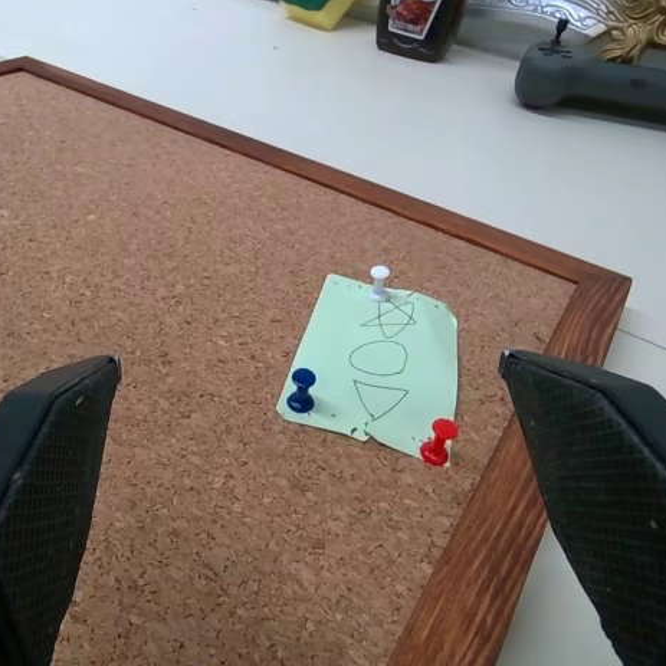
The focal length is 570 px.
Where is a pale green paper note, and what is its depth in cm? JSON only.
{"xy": [381, 360], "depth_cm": 17.9}
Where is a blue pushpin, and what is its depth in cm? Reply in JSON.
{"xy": [301, 403], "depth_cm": 16.4}
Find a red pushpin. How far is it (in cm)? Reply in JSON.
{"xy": [445, 429], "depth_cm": 14.7}
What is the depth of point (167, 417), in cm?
15.7
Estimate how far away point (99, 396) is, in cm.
9.1
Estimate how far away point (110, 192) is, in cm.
25.3
